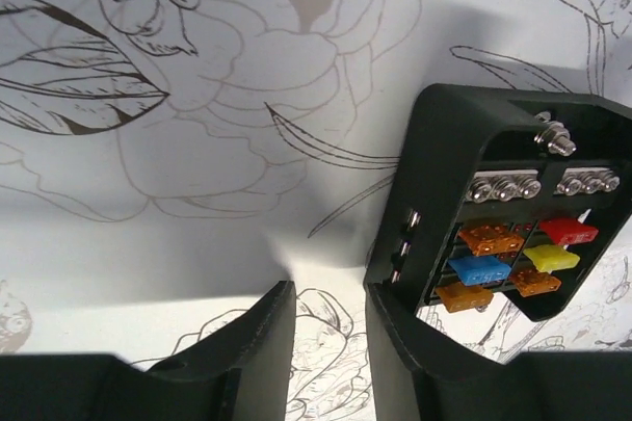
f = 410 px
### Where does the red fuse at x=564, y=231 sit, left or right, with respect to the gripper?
right

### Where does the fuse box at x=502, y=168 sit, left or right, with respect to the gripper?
right

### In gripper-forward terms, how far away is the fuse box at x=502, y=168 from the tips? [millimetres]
roughly 9 millimetres

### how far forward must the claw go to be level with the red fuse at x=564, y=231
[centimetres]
roughly 1 centimetre

